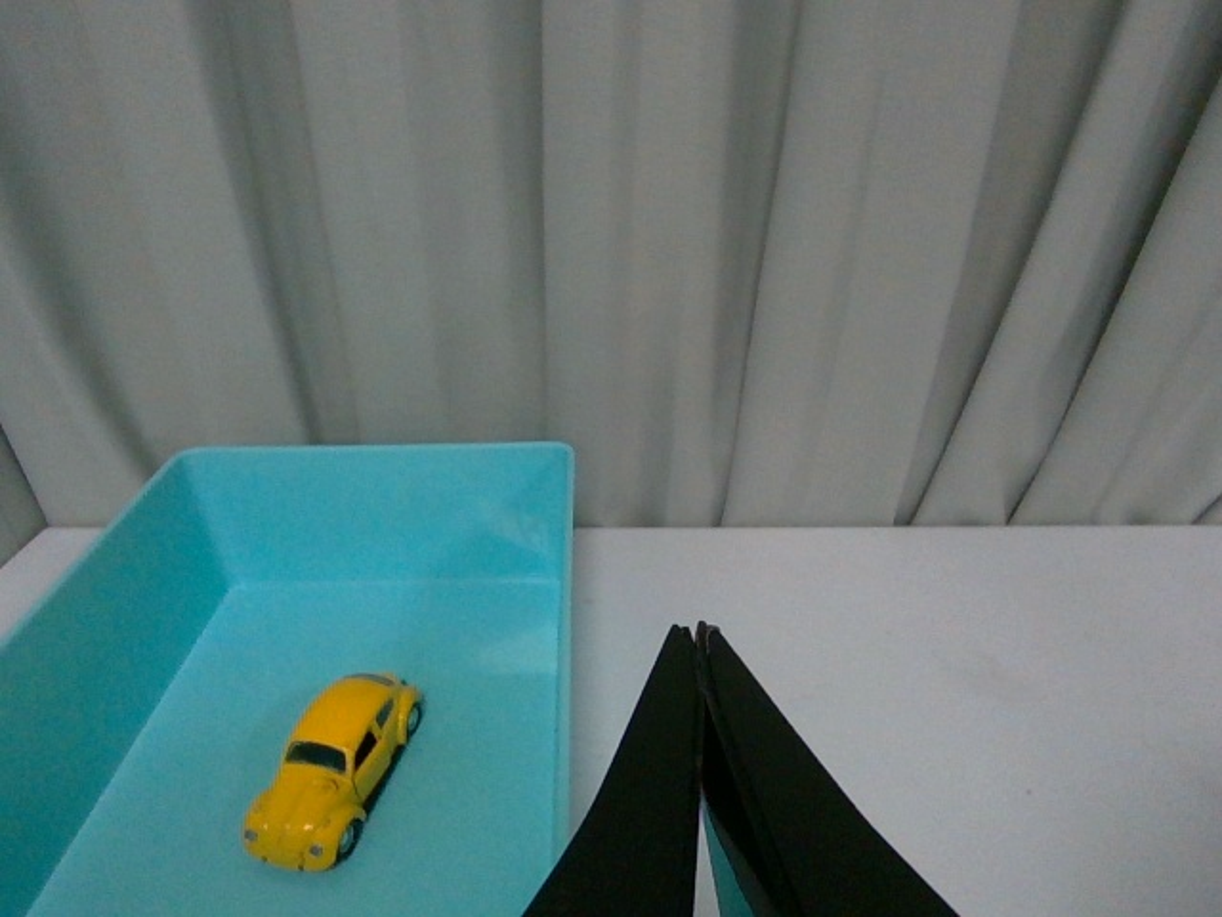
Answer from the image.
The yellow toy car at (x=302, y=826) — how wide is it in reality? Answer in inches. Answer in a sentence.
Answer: Side to side, the width of the yellow toy car at (x=302, y=826) is about 1.8 inches.
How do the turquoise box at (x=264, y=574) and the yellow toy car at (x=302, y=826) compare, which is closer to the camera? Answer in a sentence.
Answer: Of the yellow toy car at (x=302, y=826) and the turquoise box at (x=264, y=574), the one nearer the lens is the yellow toy car.
